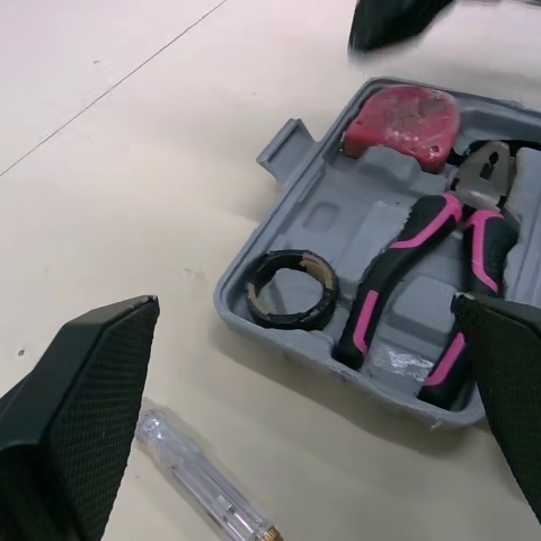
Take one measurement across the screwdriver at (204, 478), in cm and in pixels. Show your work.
Physical size ~ 1.3 cm
Edges: (189, 493), (216, 468)
Apparent size = sqrt((216 - 189)**2 + (493 - 468)**2) = 37 px
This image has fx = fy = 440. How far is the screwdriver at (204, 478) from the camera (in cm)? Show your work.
Depth = focal length * physical size / apparent size = 440 * 1.3 / 37 = 15.5 cm
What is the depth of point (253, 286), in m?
0.204
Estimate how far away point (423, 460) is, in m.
0.160
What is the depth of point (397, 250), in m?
0.205
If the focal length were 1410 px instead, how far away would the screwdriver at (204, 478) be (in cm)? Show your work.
Depth = focal length * physical size / apparent size = 1410 * 1.3 / 37 = 49.5 cm
